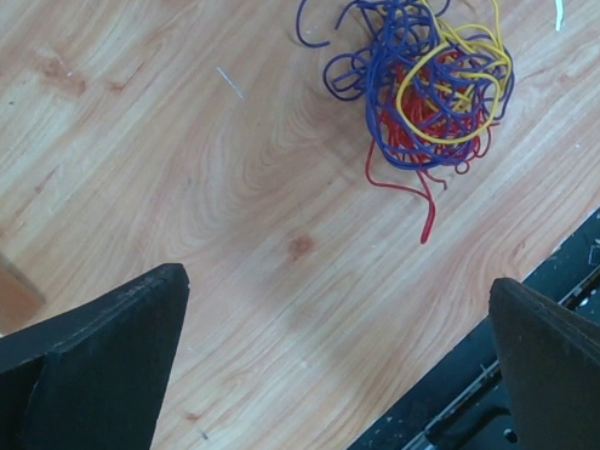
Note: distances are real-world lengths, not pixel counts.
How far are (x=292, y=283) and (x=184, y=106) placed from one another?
0.404 ft

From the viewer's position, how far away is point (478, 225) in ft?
1.033

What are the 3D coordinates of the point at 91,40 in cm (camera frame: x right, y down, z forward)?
(-11.8, -10.5, 30.5)

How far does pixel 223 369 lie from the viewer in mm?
336

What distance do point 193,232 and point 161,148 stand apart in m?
0.053

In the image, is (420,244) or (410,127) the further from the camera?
(420,244)

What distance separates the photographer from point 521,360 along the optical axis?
116mm

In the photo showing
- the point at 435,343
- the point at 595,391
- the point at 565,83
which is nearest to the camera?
the point at 595,391

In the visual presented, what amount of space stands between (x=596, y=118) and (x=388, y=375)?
0.671 ft

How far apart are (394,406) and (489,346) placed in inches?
2.89

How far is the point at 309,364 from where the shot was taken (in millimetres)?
334

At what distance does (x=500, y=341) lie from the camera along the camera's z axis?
0.436 ft

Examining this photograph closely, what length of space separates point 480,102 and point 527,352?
173mm

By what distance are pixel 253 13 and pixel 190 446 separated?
0.891ft

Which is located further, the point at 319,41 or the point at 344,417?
the point at 344,417

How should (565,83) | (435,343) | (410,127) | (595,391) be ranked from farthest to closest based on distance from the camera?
(435,343) > (565,83) > (410,127) > (595,391)

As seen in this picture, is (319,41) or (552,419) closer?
(552,419)

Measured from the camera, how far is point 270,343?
33.2 centimetres

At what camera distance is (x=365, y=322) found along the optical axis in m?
0.328

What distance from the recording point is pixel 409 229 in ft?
1.039

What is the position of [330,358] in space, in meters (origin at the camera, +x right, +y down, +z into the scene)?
(0.020, 0.084, 0.332)

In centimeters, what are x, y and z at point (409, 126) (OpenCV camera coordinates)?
(5.2, -4.7, 24.5)

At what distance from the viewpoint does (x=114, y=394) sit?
108mm
